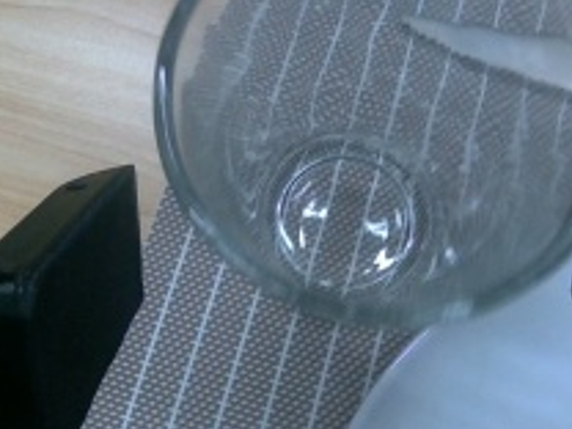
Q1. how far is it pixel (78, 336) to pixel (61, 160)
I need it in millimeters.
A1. Approximately 127 mm.

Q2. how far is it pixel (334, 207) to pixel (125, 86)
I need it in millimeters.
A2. Approximately 80 mm.

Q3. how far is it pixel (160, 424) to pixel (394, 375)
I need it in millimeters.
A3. Approximately 69 mm.

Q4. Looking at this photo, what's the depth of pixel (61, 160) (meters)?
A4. Maybe 0.19 m.

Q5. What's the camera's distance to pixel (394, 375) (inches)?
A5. That's 6 in.

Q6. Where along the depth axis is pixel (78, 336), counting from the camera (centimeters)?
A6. Close to 8 cm.

